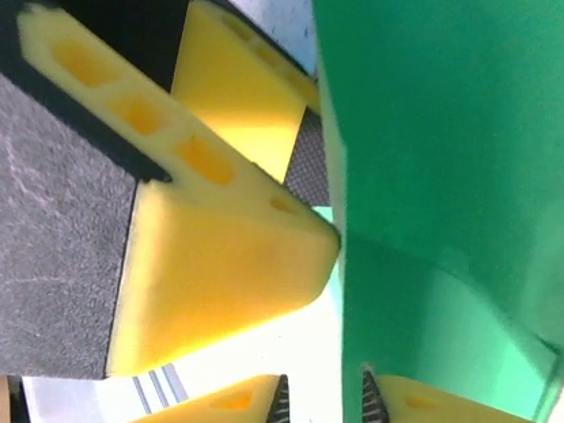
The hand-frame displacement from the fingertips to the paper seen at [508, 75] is 3.5 cm right, 4.9 cm up and 3.6 cm forward.
